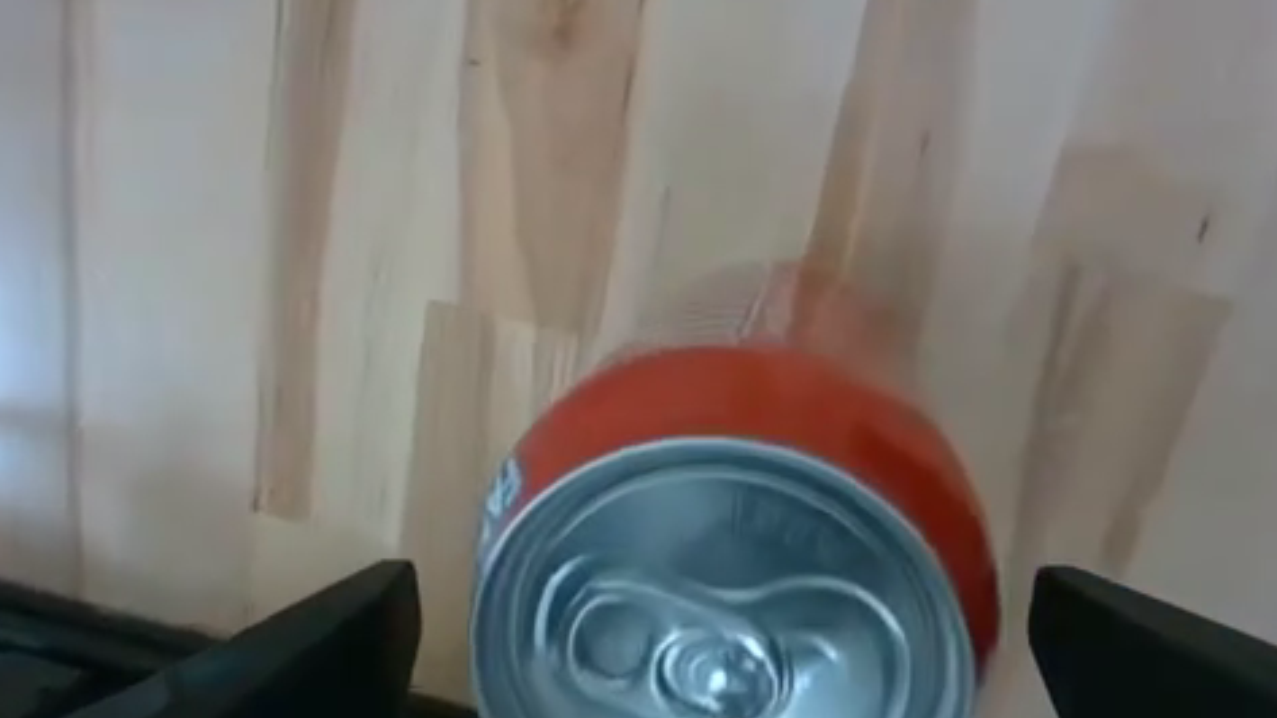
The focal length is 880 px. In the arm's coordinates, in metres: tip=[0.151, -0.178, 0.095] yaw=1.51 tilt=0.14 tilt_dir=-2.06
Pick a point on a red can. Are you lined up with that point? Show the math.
Red can: at (727, 641)
Going straight down, the gripper lands at: (728, 599)
Offset right in the picture ≈ 0.001 m
Offset up in the picture ≈ 0.006 m (measured in the arm's xy plane; from this camera angle, the point appears below the landing spot)
Picture right, in the arm's axes = (cos(yaw), sin(yaw)) = (cos(1.51), sin(1.51)) = (0.061, 0.998)
Picture up, in the arm's axes = (-sin(yaw), cos(yaw)) = (-0.998, 0.061)
Move = offset right * picture right + offset up * picture up = 0.001 * (0.061, 0.998) + 0.006 * (-0.998, 0.061) = (-0.006, 0.001) m
Target = tip + move = (0.151, -0.178) + (-0.006, 0.001) = (0.145, -0.177) m
Distance to move = sqrt((-0.006)^2 + 0.001^2) = 0.006 m
Lined up (within 0.02 m)? 0.006 < 0.02, so yes
